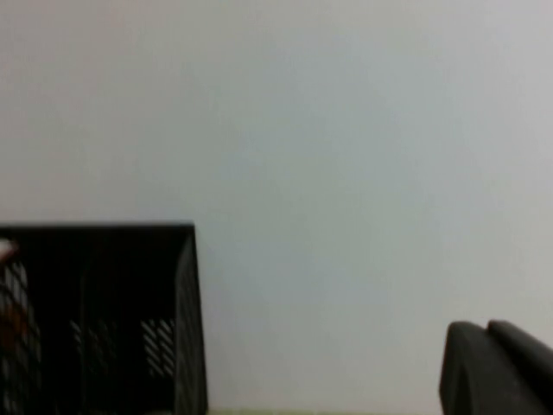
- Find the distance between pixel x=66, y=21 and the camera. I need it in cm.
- Approx. 47.8 cm
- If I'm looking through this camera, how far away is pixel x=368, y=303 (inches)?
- Approx. 21.7 in
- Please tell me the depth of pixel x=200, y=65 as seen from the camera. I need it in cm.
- Approx. 48.3 cm
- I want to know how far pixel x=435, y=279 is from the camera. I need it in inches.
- Approx. 21.2 in
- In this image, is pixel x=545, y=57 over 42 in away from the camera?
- Nope
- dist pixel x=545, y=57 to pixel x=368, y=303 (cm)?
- Approx. 28.7 cm
